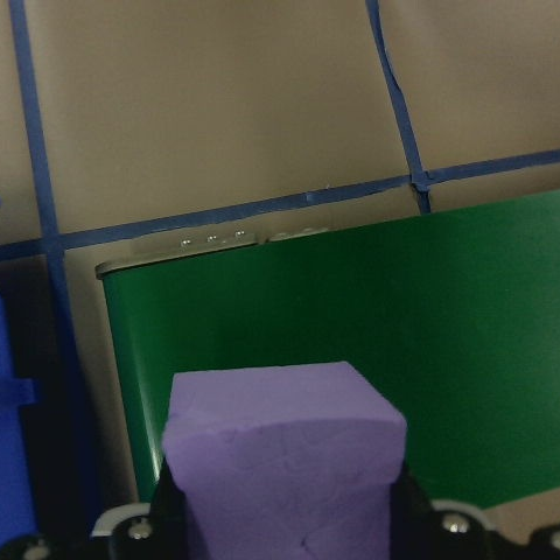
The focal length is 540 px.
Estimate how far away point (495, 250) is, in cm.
28.7
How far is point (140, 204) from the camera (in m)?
0.34
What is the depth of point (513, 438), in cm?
26.8
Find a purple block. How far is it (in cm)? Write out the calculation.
Location: (285, 455)
Opposite edges: (167, 460), (401, 460)
Size in the image = 401 - 167 = 234 px
Actual size ≈ 5.6 cm
Distance = focal length * actual size / size in the image = 540 * 5.6 / 234 = 12.9 cm
